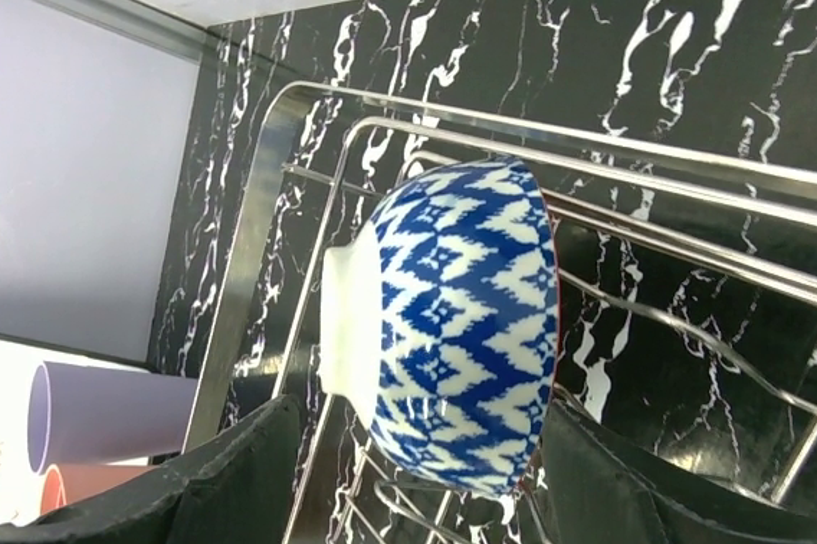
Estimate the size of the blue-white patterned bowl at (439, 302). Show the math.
True size ≈ 8.8 cm
Edge pixels: (436, 480), (442, 168)
Apparent size = √((442 - 436)² + (480 - 168)²) = 312 px
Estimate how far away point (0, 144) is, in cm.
50.8
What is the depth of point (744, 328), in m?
0.192
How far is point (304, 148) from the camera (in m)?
0.410
